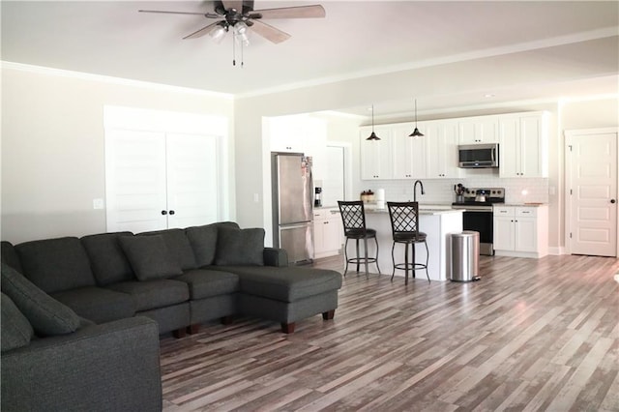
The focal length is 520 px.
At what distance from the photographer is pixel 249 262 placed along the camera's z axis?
5531 mm

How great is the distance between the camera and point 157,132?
268 inches

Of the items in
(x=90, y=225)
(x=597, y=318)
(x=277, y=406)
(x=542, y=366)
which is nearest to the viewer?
(x=277, y=406)

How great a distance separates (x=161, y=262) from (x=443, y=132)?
655 centimetres

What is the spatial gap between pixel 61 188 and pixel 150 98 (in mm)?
1631

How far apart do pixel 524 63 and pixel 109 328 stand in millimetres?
4488

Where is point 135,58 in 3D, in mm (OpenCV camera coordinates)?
(-1771, -1505, 5355)

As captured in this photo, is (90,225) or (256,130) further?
(256,130)

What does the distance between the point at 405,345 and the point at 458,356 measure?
460 mm

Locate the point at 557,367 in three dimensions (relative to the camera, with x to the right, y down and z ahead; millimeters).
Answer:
(1779, 1154, 3764)

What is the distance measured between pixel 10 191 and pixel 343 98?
151 inches

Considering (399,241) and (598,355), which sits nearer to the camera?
(598,355)

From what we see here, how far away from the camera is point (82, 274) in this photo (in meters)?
4.50

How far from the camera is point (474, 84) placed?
5.52m

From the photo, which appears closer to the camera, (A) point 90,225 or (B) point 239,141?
(A) point 90,225

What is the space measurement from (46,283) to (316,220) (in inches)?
205

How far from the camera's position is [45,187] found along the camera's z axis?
569 cm

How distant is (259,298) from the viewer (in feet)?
15.9

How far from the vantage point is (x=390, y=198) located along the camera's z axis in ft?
35.5

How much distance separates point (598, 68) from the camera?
482 cm

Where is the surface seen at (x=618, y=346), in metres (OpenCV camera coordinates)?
(2.46, 1.12, 4.18)

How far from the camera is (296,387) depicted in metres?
3.47

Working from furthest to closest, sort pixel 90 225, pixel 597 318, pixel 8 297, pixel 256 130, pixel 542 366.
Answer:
pixel 256 130, pixel 90 225, pixel 597 318, pixel 542 366, pixel 8 297
